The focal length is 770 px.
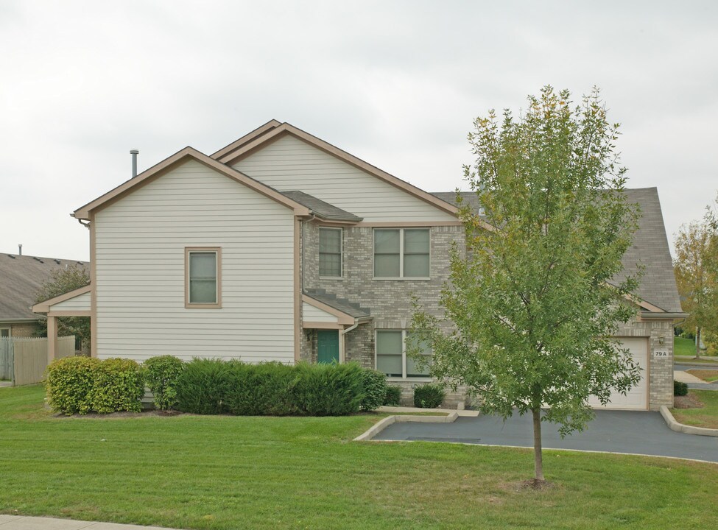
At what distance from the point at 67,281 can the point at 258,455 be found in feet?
80.6

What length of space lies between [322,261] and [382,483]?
12.0m

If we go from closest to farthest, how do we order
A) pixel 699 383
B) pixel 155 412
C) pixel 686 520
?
pixel 686 520 → pixel 155 412 → pixel 699 383

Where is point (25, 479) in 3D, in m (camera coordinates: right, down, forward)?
(-5.25, 3.38, 12.04)

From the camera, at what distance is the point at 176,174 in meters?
22.0

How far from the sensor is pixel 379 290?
23.6m

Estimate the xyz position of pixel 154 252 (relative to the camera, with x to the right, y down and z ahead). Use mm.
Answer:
(-5904, -350, 22062)

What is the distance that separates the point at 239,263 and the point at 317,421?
6.09 meters

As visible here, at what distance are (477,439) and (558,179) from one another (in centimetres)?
708

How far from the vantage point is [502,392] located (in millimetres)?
11273

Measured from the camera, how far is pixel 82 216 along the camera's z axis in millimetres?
22375

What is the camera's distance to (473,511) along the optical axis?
33.6ft

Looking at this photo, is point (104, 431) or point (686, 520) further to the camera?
point (104, 431)

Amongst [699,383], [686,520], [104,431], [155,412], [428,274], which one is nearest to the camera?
[686,520]

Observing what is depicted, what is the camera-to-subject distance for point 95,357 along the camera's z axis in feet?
71.6

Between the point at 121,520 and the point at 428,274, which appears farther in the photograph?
the point at 428,274

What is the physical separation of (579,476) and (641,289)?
40.4 ft

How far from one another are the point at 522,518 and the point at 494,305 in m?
2.90

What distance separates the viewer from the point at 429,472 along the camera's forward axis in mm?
12539

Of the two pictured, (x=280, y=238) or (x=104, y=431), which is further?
(x=280, y=238)

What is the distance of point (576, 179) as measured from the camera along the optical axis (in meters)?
11.8

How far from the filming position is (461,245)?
22.8 metres

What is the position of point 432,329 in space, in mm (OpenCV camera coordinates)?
(1171, 1024, 12164)
